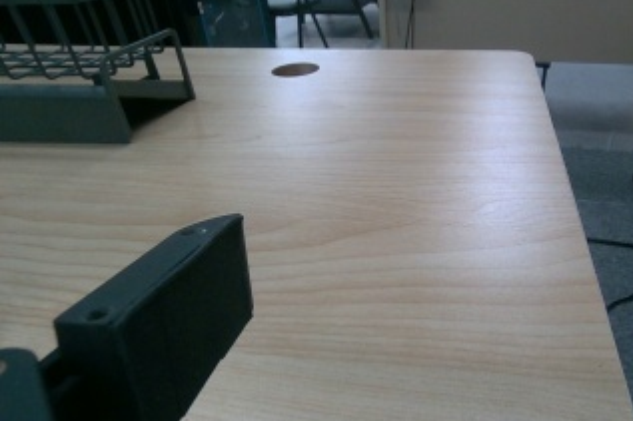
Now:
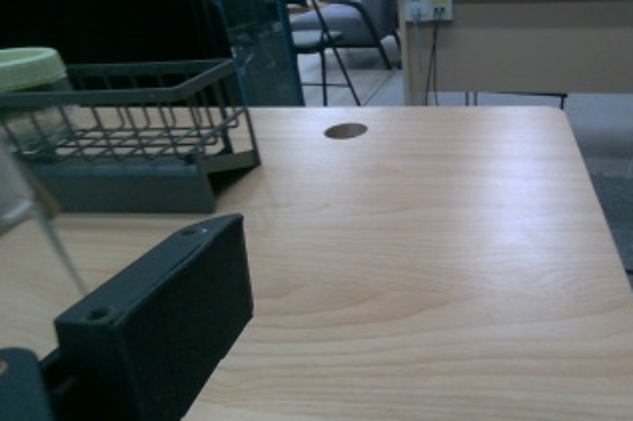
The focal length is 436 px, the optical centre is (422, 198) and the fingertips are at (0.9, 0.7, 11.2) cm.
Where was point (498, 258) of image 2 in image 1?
[438, 188]
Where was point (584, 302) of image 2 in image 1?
[526, 231]
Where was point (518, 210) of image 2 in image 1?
[467, 143]
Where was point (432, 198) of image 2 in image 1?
[377, 131]
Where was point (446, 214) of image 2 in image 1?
[389, 146]
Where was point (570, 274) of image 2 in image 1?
[515, 204]
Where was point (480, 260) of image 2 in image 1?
[418, 189]
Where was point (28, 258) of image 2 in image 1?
out of view
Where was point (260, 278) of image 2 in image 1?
[166, 205]
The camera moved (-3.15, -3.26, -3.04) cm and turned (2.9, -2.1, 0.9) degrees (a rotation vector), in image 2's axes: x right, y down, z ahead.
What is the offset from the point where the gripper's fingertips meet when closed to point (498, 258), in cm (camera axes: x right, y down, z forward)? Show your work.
In image 1: (438, 188)
Lens distortion: small
Corrected for the turn = (438, 188) rotated by (-2.9, 2.1, -0.9) degrees = (454, 210)
Shift in y = 210 - 258 = -48 px
Pixels from centre = 210 - 198 = 12 px
Depth = (focal length * move down - pixels from centre * move ahead) / shift = (436 * (-3.26) - 12 * (-3.04)) / (-48) = (-1421.36 - (-36.48)) / (-48) = -1384.88 / (-48) = 28.9 cm
Right of the camera = (x - centre x) * depth / focal length = (498 - 422) * 28.9 / 436 = 5.0 cm
Down from the camera = (y - centre y) * depth / focal length = (258 - 198) * 28.9 / 436 = 4.0 cm
Offset = (right, down, depth) - fingertips = (5.0, 4.0, 28.9) - (0.9, 0.7, 11.2) = (4.1, 3.3, 17.7) cm
If I closed now, would that point be between the fingertips? no
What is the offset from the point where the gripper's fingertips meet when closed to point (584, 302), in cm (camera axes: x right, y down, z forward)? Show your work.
In image 1: (526, 231)
Lens distortion: small
Corrected for the turn = (526, 231) rotated by (-2.9, 2.1, -0.9) degrees = (544, 252)
Shift in y = 252 - 302 = -50 px
Pixels from centre = 252 - 198 = 54 px
Depth = (focal length * move down - pixels from centre * move ahead) / shift = (436 * (-3.26) - 54 * (-3.04)) / (-50) = (-1421.36 - (-164.16)) / (-50) = -1257.2 / (-50) = 25.1 cm
Right of the camera = (x - centre x) * depth / focal length = (584 - 422) * 25.1 / 436 = 9.3 cm
Down from the camera = (y - centre y) * depth / focal length = (302 - 198) * 25.1 / 436 = 6.0 cm
Offset = (right, down, depth) - fingertips = (9.3, 6.0, 25.1) - (0.9, 0.7, 11.2) = (8.4, 5.3, 13.9) cm
If I closed now, would that point be between the fingertips? no
